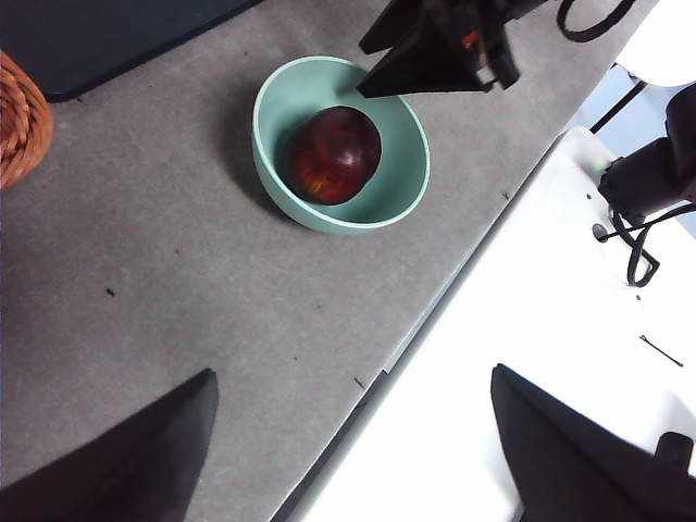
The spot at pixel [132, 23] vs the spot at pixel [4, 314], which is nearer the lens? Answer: spot at pixel [4, 314]
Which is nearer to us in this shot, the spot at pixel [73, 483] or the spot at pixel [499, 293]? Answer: spot at pixel [73, 483]
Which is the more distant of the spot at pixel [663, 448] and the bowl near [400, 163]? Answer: spot at pixel [663, 448]
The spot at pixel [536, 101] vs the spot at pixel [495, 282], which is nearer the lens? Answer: spot at pixel [495, 282]
